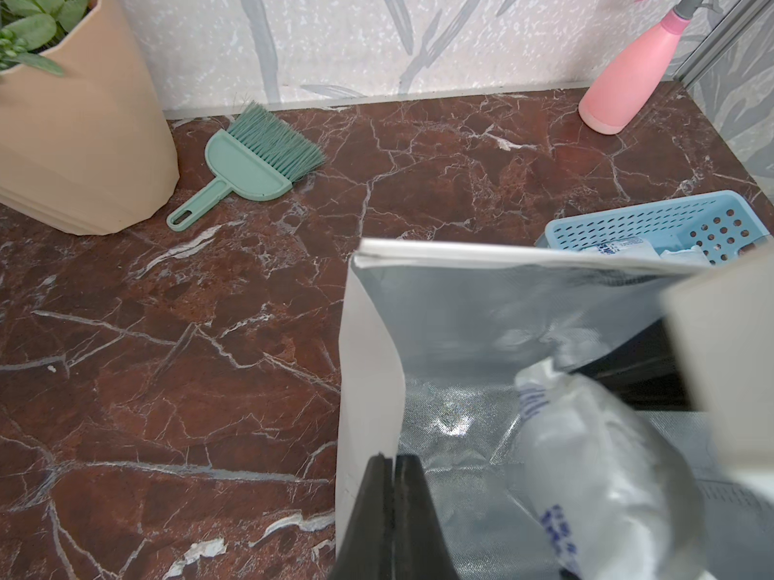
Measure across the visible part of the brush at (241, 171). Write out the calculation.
True size: about 18.9 cm
Edge pixels: (176, 230), (291, 128)
Size in the image = sqrt((291 - 176)^2 + (230 - 128)^2) = 154 px
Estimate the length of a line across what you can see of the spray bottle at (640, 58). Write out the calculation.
True size: about 6.5 cm
Edge pixels: (627, 47), (662, 77)
Size in the image = sqrt((662 - 627)^2 + (77 - 47)^2) = 46 px
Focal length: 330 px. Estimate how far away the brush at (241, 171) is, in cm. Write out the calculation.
Distance from the camera = focal length * true size / size in the image = 330 * 18.9 / 154 = 40.5 cm
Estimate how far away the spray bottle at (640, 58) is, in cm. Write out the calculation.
Distance from the camera = focal length * true size / size in the image = 330 * 6.5 / 46 = 46.6 cm
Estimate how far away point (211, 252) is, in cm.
37.1
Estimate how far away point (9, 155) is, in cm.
23.7
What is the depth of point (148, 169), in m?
0.33
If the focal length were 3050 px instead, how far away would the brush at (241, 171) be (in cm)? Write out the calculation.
Distance from the camera = focal length * true size / size in the image = 3050 * 18.9 / 154 = 374.3 cm
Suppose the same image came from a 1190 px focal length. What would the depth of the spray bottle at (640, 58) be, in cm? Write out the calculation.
Distance from the camera = focal length * true size / size in the image = 1190 * 6.5 / 46 = 168.2 cm
